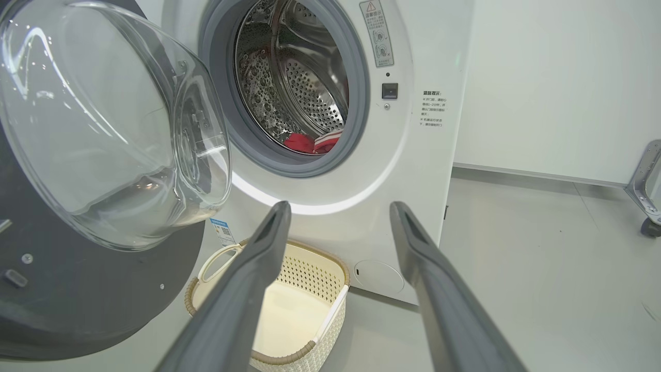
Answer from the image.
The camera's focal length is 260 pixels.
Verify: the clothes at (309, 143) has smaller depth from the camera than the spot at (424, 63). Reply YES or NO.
NO.
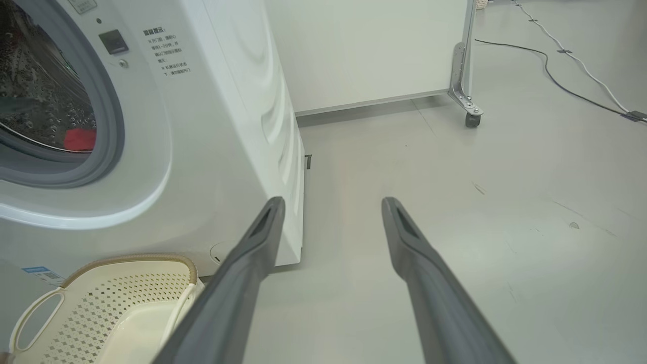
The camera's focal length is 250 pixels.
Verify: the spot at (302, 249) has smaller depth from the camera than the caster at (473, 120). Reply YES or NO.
YES.
